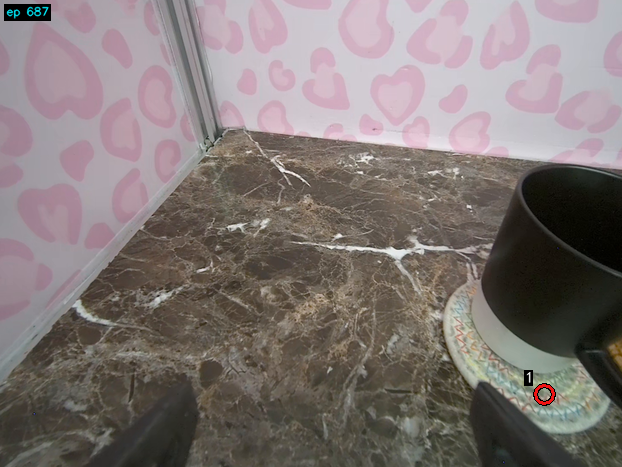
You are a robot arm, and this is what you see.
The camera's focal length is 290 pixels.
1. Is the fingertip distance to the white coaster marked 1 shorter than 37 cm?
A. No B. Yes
B.
